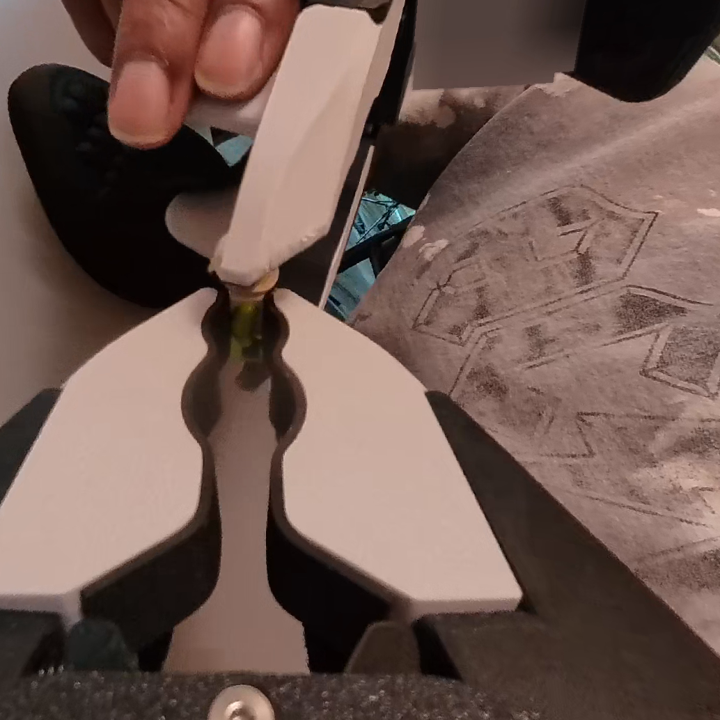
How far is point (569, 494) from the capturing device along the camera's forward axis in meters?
0.258

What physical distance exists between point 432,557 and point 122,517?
39 millimetres

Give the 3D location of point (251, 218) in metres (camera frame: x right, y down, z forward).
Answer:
(-0.021, -0.026, 0.099)

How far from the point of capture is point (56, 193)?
207mm

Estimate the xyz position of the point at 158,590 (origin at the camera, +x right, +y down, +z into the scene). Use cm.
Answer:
(-2.5, 2.8, 6.6)

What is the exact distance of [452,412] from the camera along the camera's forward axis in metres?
0.096

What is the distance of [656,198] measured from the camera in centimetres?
30.4

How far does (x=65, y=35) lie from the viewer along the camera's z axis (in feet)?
0.946

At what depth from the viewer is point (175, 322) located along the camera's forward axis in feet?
0.347

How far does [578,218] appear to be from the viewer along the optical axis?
0.308 m

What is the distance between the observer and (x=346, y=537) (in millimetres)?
72

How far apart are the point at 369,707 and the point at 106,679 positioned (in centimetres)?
2.4

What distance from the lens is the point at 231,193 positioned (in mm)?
175

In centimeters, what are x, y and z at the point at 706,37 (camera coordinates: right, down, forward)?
(9.0, -8.8, 17.0)
